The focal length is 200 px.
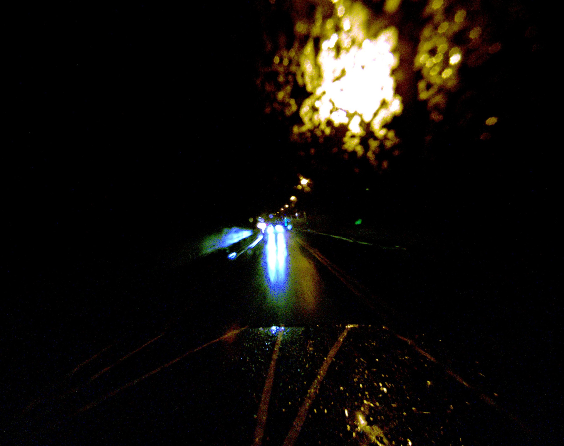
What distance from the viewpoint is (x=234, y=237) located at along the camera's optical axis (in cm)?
1477

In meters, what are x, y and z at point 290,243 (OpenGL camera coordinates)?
(0.61, -1.47, -16.11)

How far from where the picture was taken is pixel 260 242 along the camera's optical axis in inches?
699

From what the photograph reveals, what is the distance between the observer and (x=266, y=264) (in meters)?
8.18

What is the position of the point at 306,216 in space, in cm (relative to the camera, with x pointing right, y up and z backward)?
(518, 189, -4460)

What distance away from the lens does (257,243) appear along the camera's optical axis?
649 inches

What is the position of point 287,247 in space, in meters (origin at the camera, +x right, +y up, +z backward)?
(0.29, -1.51, -13.57)

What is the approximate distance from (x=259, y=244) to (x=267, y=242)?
868mm

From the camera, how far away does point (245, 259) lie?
9593 mm

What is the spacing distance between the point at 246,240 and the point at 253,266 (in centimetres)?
1026

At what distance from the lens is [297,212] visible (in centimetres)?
5232

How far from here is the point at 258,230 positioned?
115 feet

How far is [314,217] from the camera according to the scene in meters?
36.6

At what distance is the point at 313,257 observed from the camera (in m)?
9.42

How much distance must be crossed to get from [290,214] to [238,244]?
175 feet
